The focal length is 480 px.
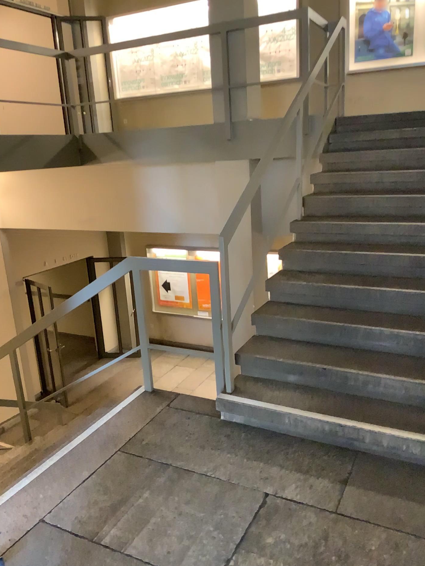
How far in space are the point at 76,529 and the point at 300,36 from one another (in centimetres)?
413

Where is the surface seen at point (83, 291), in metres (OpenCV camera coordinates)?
(-0.90, 0.06, 3.33)

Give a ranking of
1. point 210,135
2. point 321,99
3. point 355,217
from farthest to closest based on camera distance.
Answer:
1. point 210,135
2. point 321,99
3. point 355,217

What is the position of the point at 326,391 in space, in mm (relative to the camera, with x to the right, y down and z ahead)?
(645, 619, 2740)

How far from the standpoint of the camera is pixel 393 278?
3.18 m

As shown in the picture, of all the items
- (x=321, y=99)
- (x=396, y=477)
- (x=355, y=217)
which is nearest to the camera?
(x=396, y=477)

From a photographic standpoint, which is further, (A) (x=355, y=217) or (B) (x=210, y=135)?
(B) (x=210, y=135)

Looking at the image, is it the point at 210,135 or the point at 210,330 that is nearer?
the point at 210,330

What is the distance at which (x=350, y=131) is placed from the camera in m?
4.63

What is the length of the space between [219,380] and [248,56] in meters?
3.20

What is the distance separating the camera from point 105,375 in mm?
3336

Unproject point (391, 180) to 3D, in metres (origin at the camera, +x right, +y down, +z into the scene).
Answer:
(1.49, -0.85, 3.98)

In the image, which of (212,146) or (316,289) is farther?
(212,146)

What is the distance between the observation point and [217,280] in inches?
107

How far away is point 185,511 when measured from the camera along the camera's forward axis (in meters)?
2.15

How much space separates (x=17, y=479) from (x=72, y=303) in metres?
1.20

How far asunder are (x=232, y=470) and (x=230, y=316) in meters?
0.88

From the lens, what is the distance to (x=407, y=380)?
8.59ft

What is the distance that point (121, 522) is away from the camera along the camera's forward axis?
211 cm

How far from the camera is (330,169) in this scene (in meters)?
4.36

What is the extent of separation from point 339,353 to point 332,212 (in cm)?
143

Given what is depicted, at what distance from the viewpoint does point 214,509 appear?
2155mm

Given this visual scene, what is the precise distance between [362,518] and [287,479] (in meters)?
0.38
